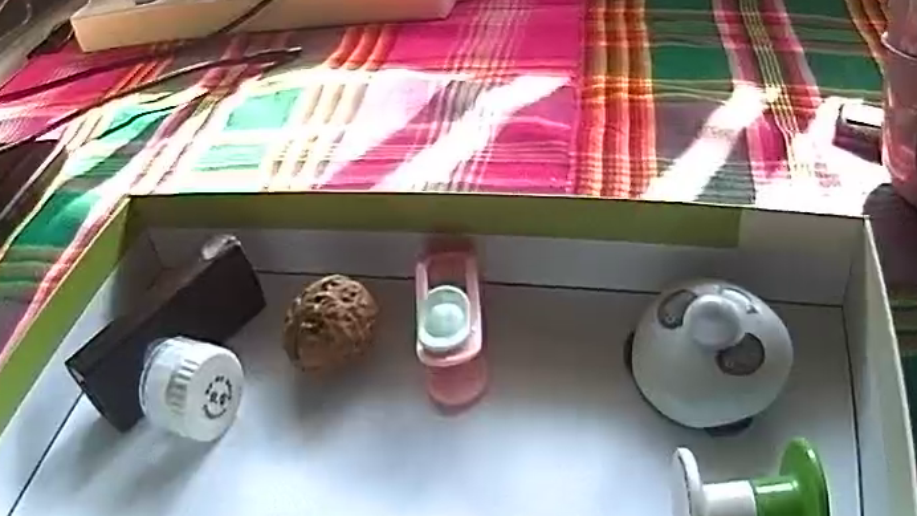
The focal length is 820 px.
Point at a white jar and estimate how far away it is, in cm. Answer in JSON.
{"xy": [194, 390], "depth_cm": 21.5}
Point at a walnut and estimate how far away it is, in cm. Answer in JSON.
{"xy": [333, 321], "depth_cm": 22.6}
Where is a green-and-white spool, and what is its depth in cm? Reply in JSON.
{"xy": [754, 514], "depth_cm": 15.9}
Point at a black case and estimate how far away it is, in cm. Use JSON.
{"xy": [178, 315], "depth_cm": 23.9}
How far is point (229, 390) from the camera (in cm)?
23.0
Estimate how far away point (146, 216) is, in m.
0.274
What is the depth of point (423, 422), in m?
0.223
